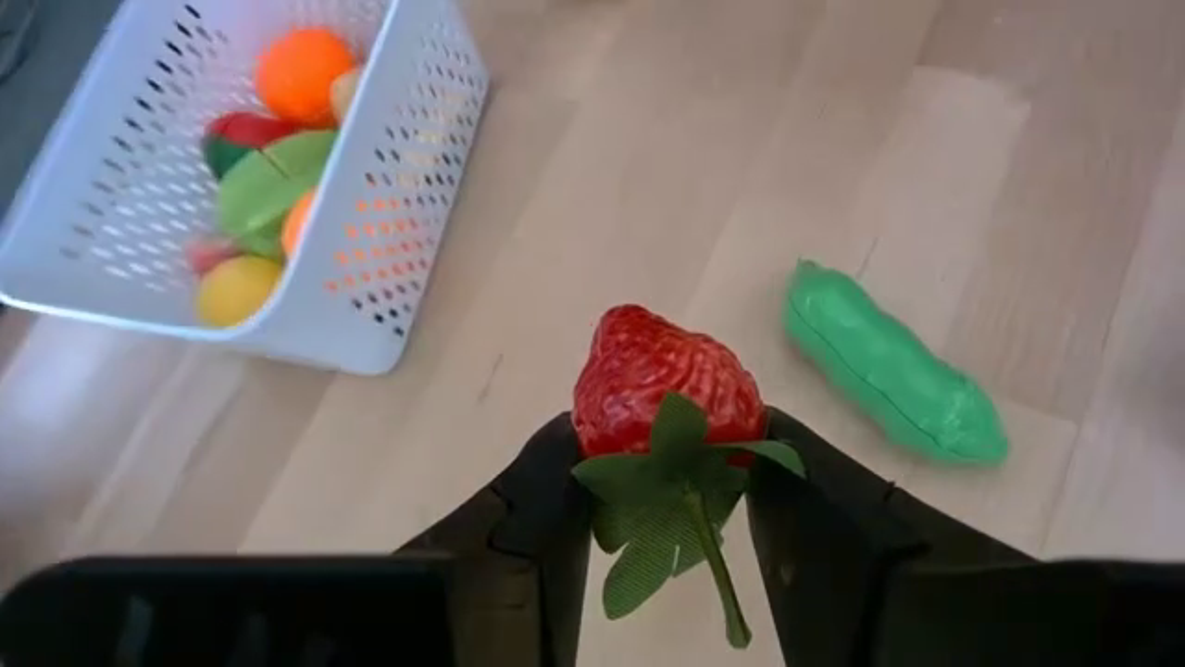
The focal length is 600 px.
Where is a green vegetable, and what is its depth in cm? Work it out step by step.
Location: (928, 404)
Edge pixels: (789, 290), (994, 462)
Apparent size = sqrt((994 - 789)**2 + (462 - 290)**2) = 268 px
True size ~ 8.6 cm
Depth = focal length * true size / apparent size = 600 * 8.6 / 268 = 19.3 cm
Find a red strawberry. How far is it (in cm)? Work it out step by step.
Location: (652, 360)
Edge pixels: (576, 384), (740, 368)
Apparent size = sqrt((740 - 576)**2 + (384 - 368)**2) = 165 px
True size ~ 2.5 cm
Depth = focal length * true size / apparent size = 600 * 2.5 / 165 = 9.1 cm
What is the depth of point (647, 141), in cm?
28.0
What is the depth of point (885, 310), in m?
0.229
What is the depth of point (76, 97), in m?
0.252
